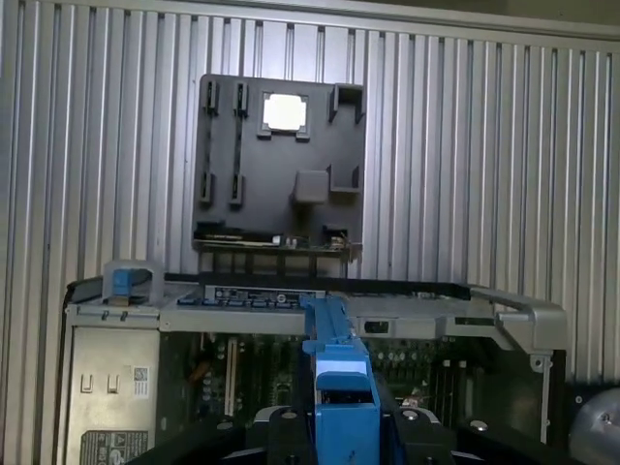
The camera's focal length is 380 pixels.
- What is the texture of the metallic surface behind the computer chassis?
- Ribbed, with parallel ridges
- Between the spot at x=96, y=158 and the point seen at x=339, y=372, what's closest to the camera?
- The point seen at x=339, y=372
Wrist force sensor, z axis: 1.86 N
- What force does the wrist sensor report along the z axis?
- 1.86 N
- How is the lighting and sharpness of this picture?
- The picture is dim and somewhat soft, with the inside of the chassis in deep shadow.
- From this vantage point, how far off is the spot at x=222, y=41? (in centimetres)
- 47.0cm
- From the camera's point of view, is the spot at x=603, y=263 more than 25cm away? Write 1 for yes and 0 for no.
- 1
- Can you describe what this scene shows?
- An opened computer chassis with a green circuit board inside sits on a ribbed metallic surface. A dark grey holder with raised slots and posts lies behind it. A bright blue part stands out in the middle of the chassis, and dark parts show along the bottom edge.
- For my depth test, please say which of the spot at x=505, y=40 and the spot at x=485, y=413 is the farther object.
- The spot at x=505, y=40
